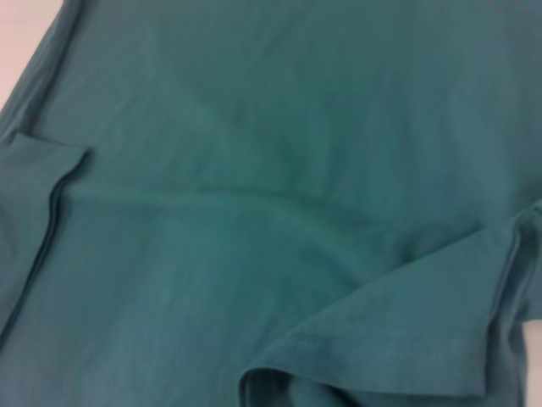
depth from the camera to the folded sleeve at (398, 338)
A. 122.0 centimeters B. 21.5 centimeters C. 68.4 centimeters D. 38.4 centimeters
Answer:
B.
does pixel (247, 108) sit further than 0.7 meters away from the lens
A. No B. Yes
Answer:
A.
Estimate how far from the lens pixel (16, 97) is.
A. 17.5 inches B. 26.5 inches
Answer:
A.
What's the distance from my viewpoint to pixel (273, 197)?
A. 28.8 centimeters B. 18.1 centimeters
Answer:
A.
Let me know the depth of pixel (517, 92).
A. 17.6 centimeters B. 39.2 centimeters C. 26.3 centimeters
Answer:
C.
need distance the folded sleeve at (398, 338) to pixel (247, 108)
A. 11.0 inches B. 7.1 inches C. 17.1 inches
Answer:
B.
